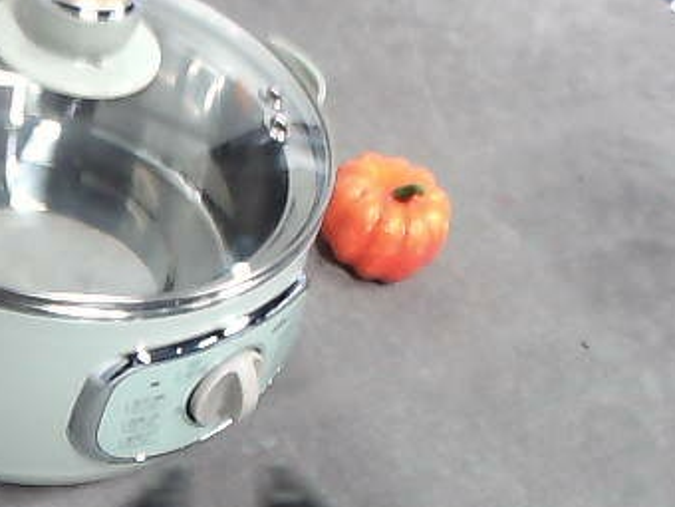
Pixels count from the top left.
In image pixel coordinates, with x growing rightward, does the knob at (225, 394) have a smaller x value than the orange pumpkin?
yes
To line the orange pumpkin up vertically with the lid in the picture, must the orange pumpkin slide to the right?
no
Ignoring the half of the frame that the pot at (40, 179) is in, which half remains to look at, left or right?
right
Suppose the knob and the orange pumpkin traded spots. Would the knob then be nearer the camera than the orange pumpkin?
no
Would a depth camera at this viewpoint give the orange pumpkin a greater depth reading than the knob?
yes
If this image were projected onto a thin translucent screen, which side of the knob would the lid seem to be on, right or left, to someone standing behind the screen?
right
